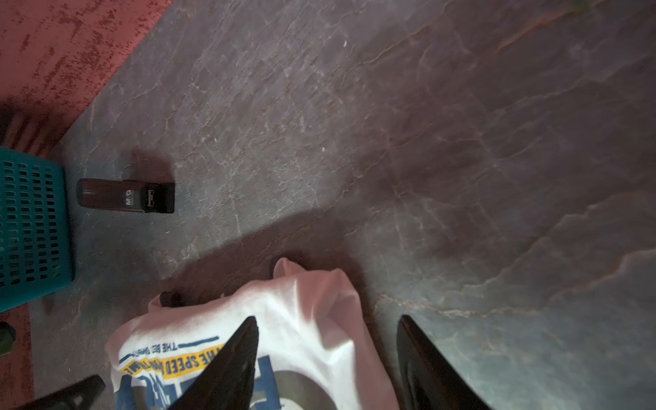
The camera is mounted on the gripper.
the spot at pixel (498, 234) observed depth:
4.1 inches
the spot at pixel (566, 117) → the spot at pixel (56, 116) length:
25.4 inches
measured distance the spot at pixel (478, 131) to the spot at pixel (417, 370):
3.8 inches
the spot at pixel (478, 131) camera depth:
4.2 inches
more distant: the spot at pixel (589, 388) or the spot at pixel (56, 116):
the spot at pixel (56, 116)
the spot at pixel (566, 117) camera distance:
3.6 inches
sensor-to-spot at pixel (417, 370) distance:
2.9 inches
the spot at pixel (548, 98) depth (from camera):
3.7 inches
